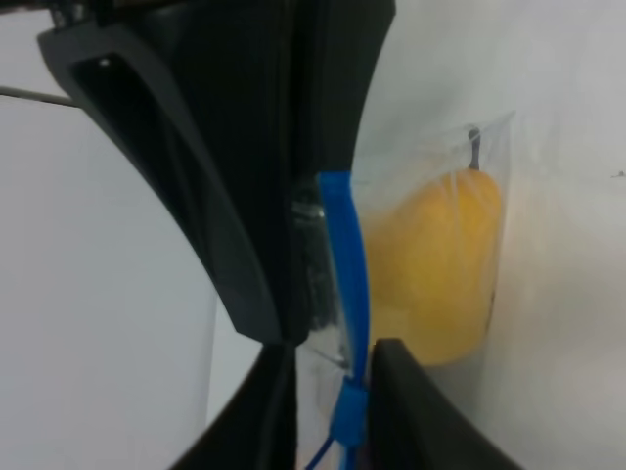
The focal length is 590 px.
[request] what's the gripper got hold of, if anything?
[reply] blue strip of a clear plastic bag
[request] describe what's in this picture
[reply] A black gripper is at the blue strip of a clear plastic bag with a rounded yellow-orange object inside, against a pale grey background.
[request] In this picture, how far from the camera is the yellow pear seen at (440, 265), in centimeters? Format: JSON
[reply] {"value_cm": 25.0}
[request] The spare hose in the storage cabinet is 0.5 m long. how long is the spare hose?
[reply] The spare hose is 0.5 m long.
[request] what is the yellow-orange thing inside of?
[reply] a clear plastic bag
